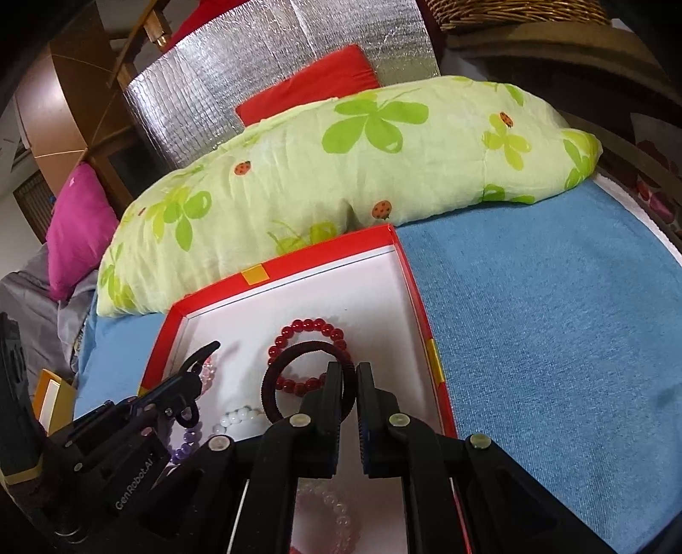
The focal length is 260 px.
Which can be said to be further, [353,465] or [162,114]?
[162,114]

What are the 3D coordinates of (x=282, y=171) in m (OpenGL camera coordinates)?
(-0.058, 0.118, -0.216)

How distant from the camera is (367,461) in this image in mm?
64

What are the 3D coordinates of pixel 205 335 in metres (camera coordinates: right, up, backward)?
(-0.146, -0.037, -0.245)

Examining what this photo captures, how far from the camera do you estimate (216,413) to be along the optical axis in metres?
0.178

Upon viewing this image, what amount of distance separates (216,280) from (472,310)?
0.264 m

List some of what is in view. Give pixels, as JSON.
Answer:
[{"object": "dark maroon hair tie", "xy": [299, 375]}, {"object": "red bracelet", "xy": [311, 326]}, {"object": "yellow box", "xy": [51, 396]}]

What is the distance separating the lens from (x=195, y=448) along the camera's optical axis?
0.160 meters

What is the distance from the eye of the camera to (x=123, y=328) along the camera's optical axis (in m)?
0.372

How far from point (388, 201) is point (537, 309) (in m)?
0.151

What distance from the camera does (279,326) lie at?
8.42 inches

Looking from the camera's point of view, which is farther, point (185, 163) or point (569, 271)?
point (185, 163)

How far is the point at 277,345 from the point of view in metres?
0.193

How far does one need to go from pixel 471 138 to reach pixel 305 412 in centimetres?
25.1

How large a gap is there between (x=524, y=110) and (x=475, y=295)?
0.843ft

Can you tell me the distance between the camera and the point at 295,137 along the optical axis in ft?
0.704

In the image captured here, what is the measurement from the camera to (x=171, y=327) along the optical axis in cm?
25.8

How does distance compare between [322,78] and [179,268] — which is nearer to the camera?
[179,268]
